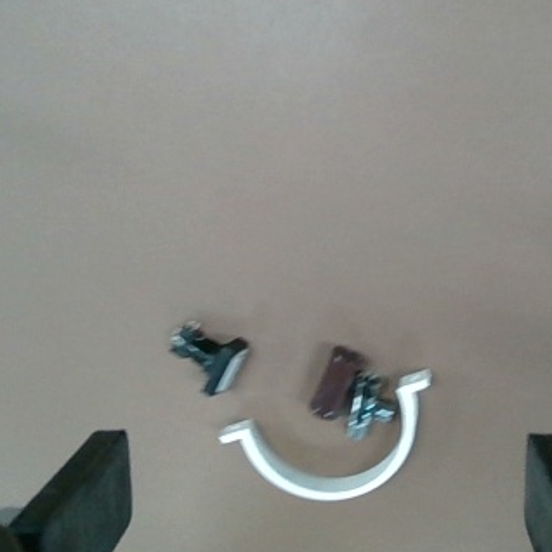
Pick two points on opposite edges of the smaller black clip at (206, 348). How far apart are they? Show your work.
True size ≈ 6.8 cm
Endpoints: (183, 325), (235, 376)
Size in the image = √((235 - 183)² + (376 - 325)²) = 73 px
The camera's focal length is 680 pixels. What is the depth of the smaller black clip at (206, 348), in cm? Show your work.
Distance from the camera = focal length × true size / size in the image = 680 × 6.8 / 73 = 63.3 cm
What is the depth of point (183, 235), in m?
0.61
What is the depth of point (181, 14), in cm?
57.1
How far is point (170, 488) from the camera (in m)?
0.66
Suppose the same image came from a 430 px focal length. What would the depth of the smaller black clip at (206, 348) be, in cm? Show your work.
Distance from the camera = focal length × true size / size in the image = 430 × 6.8 / 73 = 40.1 cm
